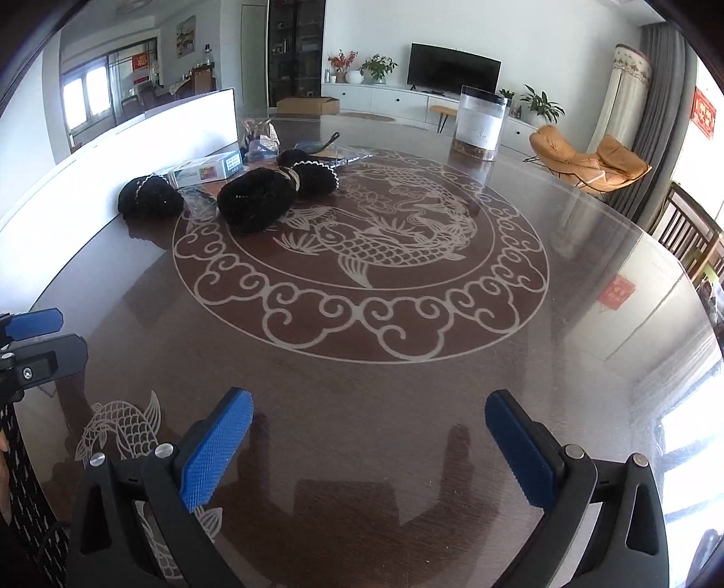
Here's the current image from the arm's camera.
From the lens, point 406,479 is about 106 mm away.
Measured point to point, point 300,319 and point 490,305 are 124 mm apart.
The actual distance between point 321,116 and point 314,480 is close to 659 mm.
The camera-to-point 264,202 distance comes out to 191 mm.
